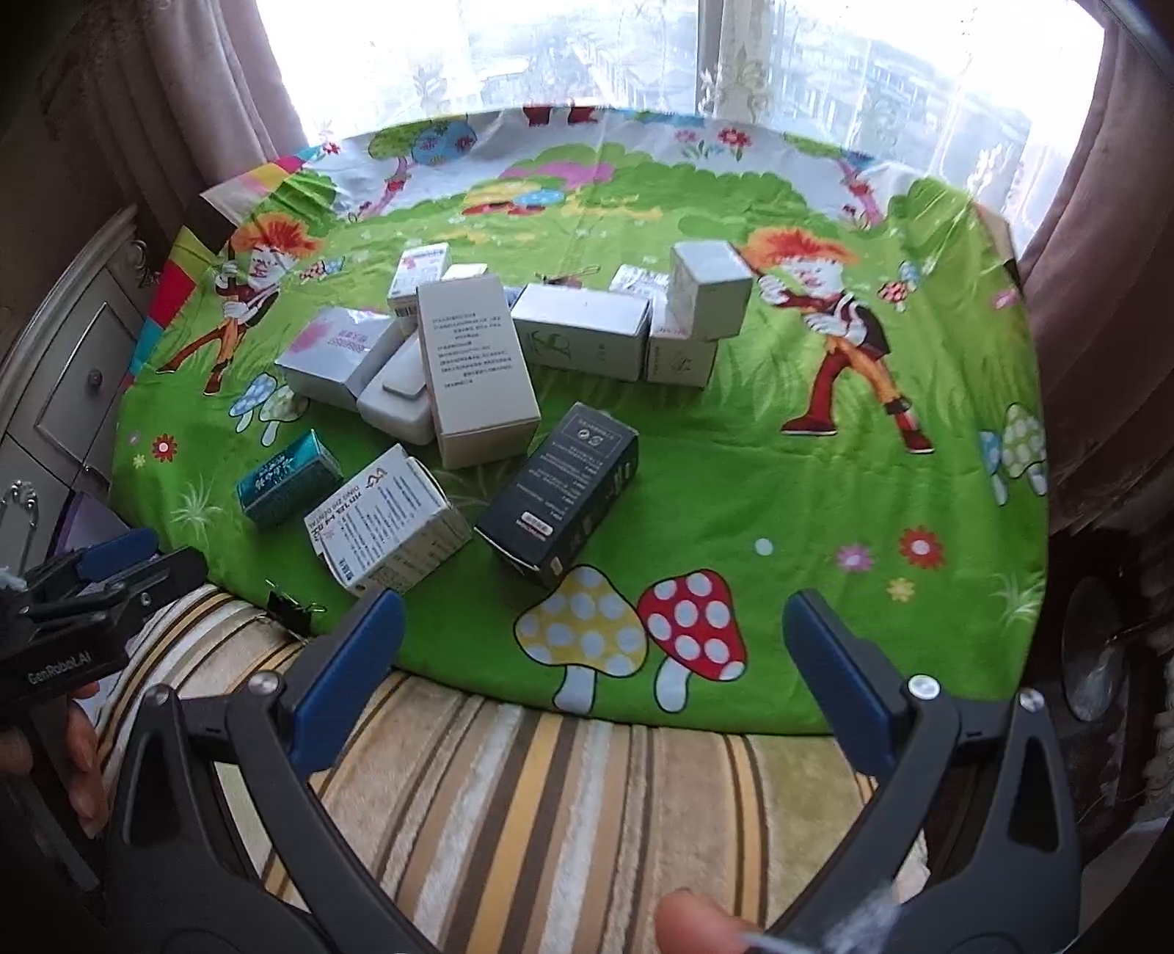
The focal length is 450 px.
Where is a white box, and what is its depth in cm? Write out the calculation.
Position in the image: (486, 415)
Edges: (426, 380), (523, 359)
Size in pixels = sqrt((523 - 426)**2 + (380 - 359)**2) = 99 px
Actual size ~ 5.1 cm
Depth = focal length * actual size / size in pixels = 450 * 5.1 / 99 = 23.2 cm
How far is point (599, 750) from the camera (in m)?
0.17
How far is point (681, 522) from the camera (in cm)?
23.7
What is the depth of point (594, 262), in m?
0.36
